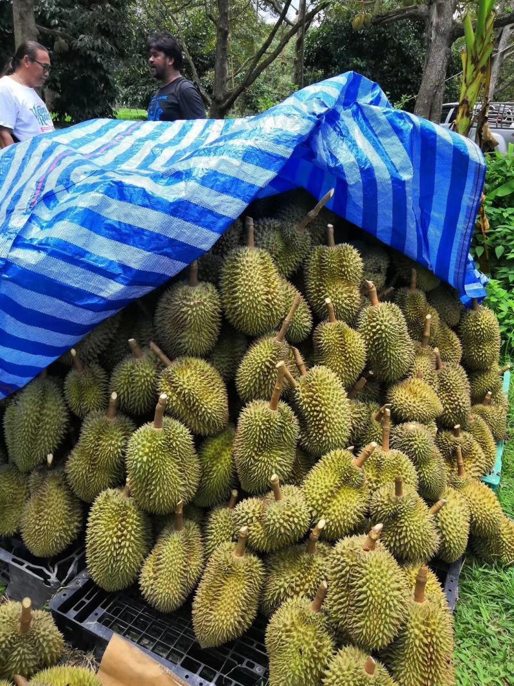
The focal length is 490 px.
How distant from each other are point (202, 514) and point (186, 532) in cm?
15

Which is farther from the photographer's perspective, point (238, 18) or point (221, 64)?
point (238, 18)

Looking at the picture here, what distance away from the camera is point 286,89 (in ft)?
61.0

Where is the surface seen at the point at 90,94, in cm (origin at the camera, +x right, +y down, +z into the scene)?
(-353, -526, 1048)

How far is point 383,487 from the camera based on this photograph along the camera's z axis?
1782 millimetres

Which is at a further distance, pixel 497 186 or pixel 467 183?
pixel 497 186

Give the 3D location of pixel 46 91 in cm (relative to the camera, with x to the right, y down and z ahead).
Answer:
(-396, -473, 930)

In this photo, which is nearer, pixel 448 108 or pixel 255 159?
pixel 255 159

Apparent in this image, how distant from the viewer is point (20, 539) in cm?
209

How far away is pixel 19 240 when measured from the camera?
1.85 m

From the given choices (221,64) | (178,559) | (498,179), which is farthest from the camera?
(221,64)

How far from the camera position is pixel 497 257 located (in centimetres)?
420

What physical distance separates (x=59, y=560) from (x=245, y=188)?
1678 mm

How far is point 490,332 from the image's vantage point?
2.83 m

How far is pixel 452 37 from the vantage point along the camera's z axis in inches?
237

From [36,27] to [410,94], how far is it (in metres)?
11.1

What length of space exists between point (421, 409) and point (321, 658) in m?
1.11

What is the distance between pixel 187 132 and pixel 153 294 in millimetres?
961

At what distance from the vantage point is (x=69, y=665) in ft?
5.18

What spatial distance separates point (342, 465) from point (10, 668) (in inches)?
47.6

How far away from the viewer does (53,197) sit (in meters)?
2.01

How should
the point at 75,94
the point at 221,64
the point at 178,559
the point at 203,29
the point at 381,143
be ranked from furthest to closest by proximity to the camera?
the point at 203,29 > the point at 75,94 > the point at 221,64 > the point at 381,143 > the point at 178,559

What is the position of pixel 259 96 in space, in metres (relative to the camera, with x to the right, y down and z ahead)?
(0.08, -9.08, 18.22)
